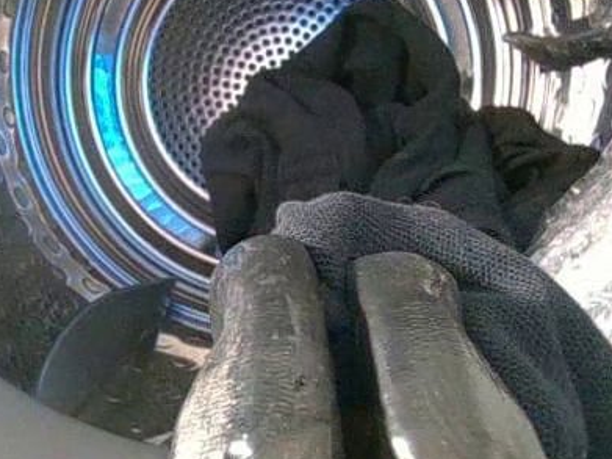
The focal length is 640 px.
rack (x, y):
No rack visible.
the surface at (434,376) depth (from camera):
2.5 inches.
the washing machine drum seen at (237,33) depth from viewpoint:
28.5 inches.
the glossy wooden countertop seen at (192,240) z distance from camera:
Not in the image.
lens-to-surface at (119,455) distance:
11.7 inches.
